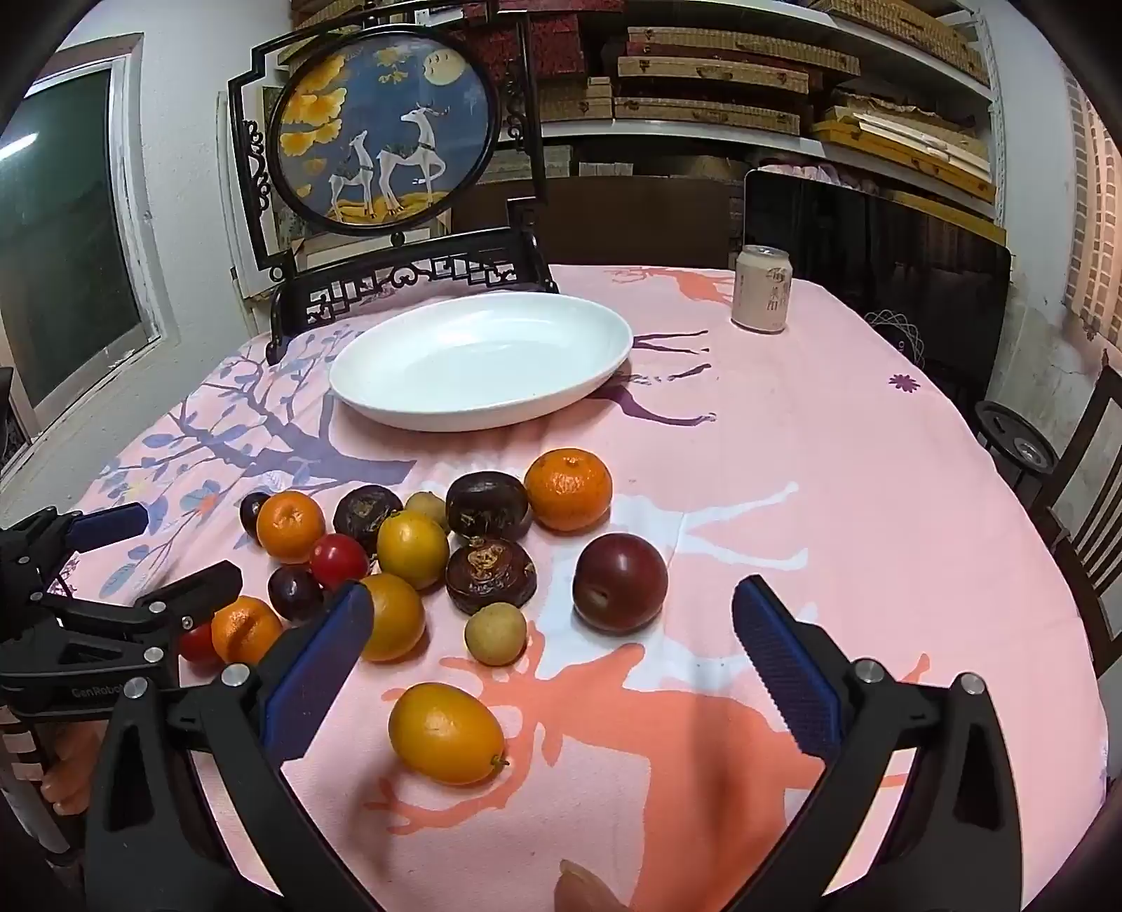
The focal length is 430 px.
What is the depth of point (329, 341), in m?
0.469
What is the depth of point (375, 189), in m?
0.436
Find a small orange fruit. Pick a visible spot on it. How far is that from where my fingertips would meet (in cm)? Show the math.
Where the fingertips would meet: at (559, 577), depth ≈ 12.9 cm
Small orange fruit: at (566, 483), depth ≈ 20.6 cm
Ahead = object depth - fingertip depth = 20.6 - 12.9 = 7.7 cm
Right of the fingertips ≈ 0.4 cm
Down from the fingertips ≈ -2.5 cm
Straight-line distance = sqrt(ahead^2 + right^2 + down^2) = sqrt(7.7^2 + 0.4^2 + (-2.5)^2) = 8.1 cm
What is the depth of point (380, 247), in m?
1.185
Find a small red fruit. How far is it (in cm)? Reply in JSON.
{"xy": [336, 562], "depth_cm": 17.6}
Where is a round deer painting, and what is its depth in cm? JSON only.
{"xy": [383, 121], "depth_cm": 38.5}
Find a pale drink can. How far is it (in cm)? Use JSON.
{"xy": [761, 296], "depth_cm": 39.4}
